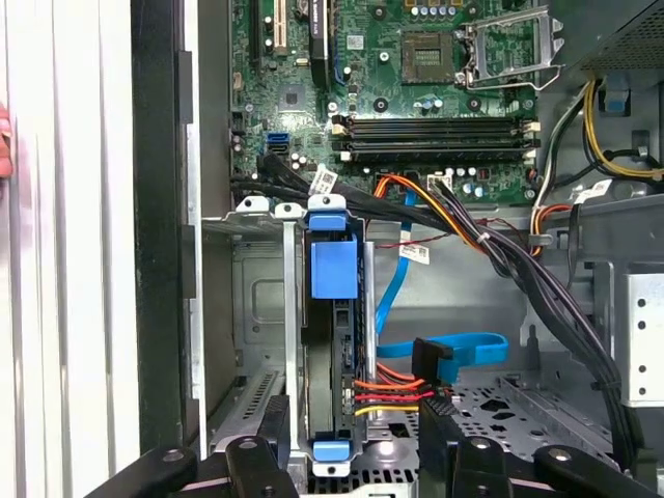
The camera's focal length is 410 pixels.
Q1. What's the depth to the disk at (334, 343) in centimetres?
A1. ~19.5 cm

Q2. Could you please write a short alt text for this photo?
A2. A robot gripper reaches into an open computer case full of parts and cables.

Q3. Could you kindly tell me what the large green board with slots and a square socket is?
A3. It is a computer motherboard.

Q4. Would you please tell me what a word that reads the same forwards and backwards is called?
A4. A palindrome

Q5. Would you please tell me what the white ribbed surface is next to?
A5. The open computer case

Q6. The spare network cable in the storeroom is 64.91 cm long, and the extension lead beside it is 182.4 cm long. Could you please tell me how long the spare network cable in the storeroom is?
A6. The spare network cable is 64.91 cm long.

